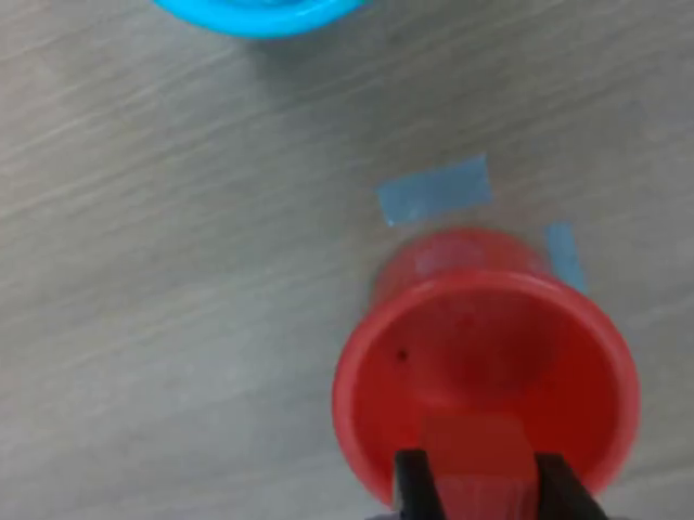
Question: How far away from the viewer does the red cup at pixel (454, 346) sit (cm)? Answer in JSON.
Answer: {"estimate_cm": 27.8}

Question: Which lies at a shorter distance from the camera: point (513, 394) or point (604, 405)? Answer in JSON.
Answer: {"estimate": "point (604, 405)"}

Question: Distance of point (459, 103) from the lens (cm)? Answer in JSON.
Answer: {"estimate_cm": 25.1}

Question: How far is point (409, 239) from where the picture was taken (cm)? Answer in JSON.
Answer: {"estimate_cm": 27.0}

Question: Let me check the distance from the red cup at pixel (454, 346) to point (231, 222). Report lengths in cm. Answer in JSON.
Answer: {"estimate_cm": 10.6}

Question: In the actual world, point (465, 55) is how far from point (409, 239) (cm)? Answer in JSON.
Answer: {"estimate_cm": 7.4}

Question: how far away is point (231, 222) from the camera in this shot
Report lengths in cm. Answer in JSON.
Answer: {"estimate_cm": 27.4}

